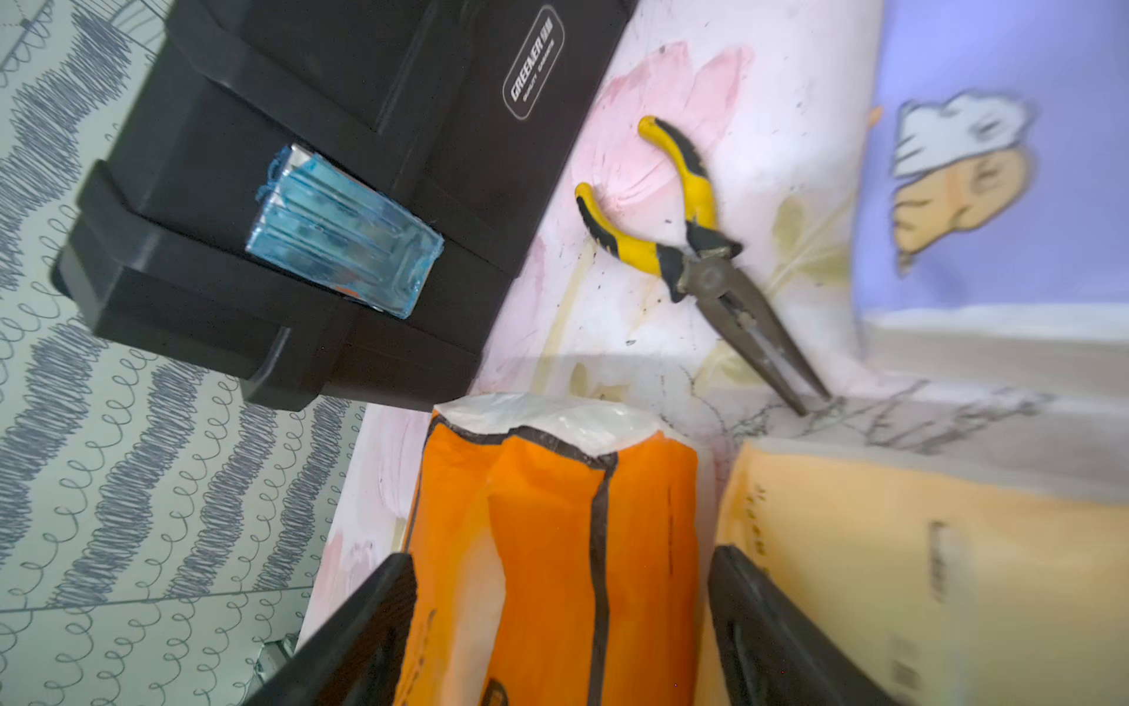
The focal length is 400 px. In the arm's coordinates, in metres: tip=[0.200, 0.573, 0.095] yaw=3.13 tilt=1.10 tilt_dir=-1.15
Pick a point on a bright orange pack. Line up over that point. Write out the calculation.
Bright orange pack: pixel (550, 550)
Spot straight below the gripper: (573, 570)
Error right in the picture ≈ -0.006 m
Error up in the picture ≈ 0.005 m
Picture right, in the arm's axes = (cos(yaw), sin(yaw)) = (cos(3.13), sin(3.13)) = (-1.000, 0.012)
Picture up, in the arm's axes = (-sin(yaw), cos(yaw)) = (-0.012, -1.000)
Move = error right * picture right + error up * picture up = -0.006 * (-1.000, 0.012) + 0.005 * (-0.012, -1.000) = (0.006, -0.005) m
Goal = tip + move = (0.200, 0.573) + (0.006, -0.005) = (0.206, 0.568) m
Distance to move = sqrt(0.006^2 + (-0.005)^2) = 0.008 m
Lined up before moving (within 0.02 m)? 0.008 < 0.02, so yes
